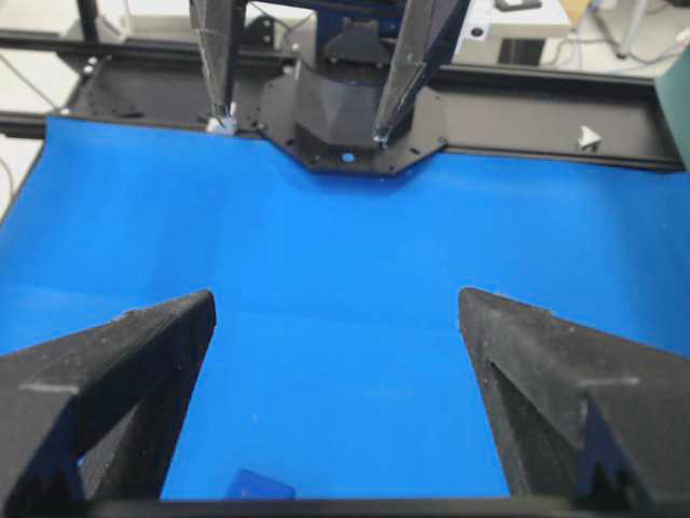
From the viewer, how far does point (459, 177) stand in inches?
27.82

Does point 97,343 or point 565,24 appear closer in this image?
point 97,343

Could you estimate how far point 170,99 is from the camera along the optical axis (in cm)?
78.8

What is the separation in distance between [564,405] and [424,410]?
17.23 inches

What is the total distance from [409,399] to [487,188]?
260 mm

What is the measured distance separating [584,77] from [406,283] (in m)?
0.39

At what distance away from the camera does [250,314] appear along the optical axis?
0.58m

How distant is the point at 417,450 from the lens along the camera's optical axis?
1.664 ft

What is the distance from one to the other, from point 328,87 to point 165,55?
0.877 feet

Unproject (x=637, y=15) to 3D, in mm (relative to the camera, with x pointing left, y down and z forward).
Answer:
(-869, -740, 2051)

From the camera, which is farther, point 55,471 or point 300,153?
point 300,153

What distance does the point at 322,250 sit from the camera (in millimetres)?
632

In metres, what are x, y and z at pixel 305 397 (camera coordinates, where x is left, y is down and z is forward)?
(0.027, 0.098, 0.530)

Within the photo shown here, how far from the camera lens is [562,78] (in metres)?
0.82

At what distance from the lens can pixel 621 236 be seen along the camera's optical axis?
666mm

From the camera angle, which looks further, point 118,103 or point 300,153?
point 118,103

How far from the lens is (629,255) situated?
2.132 ft

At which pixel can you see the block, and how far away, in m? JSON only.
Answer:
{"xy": [260, 487], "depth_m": 0.442}
